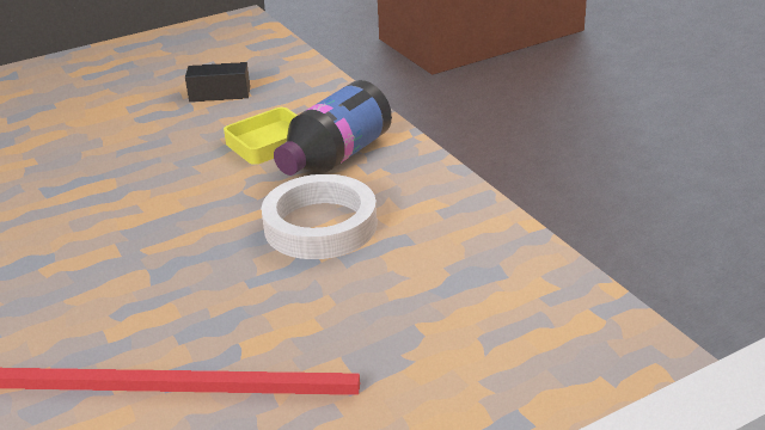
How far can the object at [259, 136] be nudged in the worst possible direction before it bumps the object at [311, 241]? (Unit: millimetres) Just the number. 83
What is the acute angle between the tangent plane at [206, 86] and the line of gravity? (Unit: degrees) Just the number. 0
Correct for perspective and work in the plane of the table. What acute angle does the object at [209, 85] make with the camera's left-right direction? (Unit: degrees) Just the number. 3
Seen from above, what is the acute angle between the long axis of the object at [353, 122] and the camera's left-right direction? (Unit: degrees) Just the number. 53
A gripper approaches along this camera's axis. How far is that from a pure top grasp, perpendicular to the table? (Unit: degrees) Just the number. 56
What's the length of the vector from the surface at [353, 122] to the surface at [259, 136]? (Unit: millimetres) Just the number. 127
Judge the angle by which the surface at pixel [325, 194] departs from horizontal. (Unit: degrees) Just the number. 90
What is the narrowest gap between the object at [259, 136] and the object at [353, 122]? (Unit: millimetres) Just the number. 10
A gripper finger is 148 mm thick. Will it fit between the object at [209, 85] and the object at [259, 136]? Nope.
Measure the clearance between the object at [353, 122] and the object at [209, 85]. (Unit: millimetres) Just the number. 137
